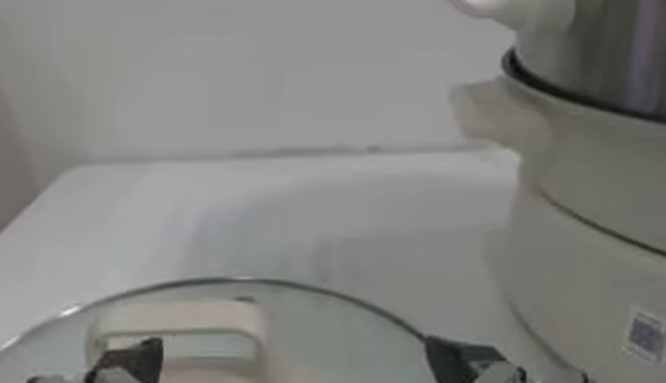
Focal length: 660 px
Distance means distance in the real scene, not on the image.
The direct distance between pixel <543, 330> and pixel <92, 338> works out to 0.23 m.
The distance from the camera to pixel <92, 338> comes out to 0.30 m.
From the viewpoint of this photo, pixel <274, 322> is 0.40 m away.
